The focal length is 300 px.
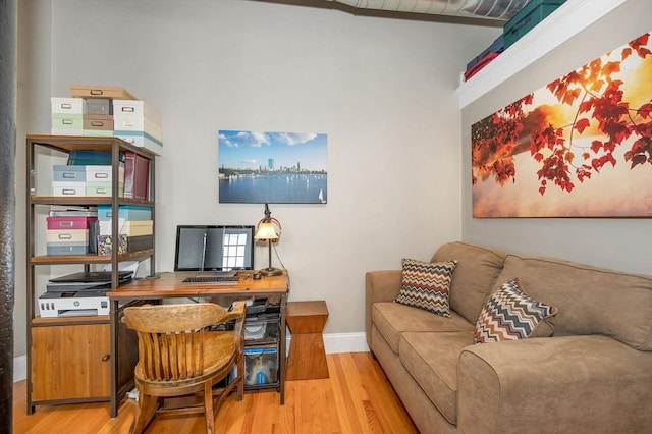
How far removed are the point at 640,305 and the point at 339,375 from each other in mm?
1797

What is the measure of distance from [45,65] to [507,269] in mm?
3694

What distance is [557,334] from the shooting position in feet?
4.70

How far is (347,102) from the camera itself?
2.64 meters

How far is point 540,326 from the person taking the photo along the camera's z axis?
137 centimetres

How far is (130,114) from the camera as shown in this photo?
2.09 m

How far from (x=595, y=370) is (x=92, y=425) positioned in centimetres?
254

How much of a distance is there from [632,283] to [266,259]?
224 cm

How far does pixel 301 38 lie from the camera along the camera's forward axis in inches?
102

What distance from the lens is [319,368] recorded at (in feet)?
7.27

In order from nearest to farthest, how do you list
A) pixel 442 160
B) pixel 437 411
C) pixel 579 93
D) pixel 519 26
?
pixel 437 411
pixel 579 93
pixel 519 26
pixel 442 160

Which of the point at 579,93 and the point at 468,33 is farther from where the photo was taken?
the point at 468,33

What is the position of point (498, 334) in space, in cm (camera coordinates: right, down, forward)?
(83, 56, 141)

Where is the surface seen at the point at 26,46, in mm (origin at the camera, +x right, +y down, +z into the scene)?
(-2214, -1263, 2188)

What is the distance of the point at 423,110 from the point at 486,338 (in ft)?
6.72

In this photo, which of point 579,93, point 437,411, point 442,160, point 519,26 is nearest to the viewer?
point 437,411

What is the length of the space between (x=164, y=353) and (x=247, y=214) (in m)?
1.29

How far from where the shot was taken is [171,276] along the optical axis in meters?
2.26

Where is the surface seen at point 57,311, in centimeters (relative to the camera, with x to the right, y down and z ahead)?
(-171, 60, 188)

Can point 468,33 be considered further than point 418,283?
Yes

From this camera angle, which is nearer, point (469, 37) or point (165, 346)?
point (165, 346)

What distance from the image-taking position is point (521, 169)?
2090 mm

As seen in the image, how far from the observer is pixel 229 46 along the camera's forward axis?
2.51m
